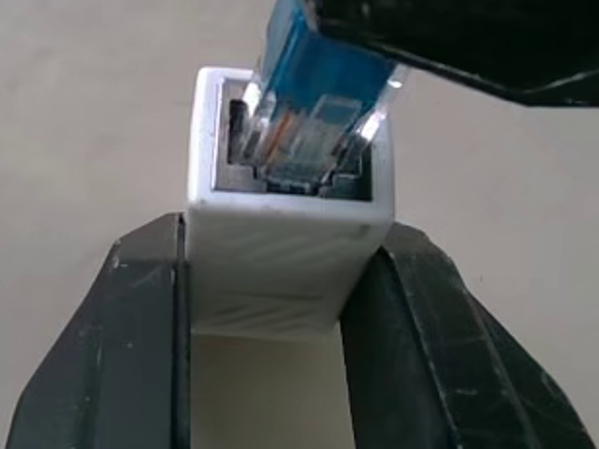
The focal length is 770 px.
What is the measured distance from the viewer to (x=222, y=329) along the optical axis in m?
0.10

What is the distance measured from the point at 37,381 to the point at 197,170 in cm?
2.6

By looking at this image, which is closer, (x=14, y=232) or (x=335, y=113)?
(x=335, y=113)

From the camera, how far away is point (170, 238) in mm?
86

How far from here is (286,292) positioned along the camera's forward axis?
90 mm

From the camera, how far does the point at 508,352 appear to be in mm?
72

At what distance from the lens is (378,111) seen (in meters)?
0.07

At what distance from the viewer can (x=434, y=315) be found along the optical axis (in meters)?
0.08

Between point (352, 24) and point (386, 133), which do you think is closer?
point (352, 24)

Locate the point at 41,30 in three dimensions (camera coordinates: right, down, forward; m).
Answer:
(-0.039, -0.029, 0.111)

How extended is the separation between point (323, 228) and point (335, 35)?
0.02 metres

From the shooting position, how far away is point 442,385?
6.8 centimetres

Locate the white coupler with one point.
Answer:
(290, 224)

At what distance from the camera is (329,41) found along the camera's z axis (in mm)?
65

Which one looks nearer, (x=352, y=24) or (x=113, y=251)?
(x=352, y=24)

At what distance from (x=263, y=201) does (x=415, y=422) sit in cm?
2.5

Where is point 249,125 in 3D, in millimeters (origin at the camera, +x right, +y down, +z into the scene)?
(-5, -10, 76)
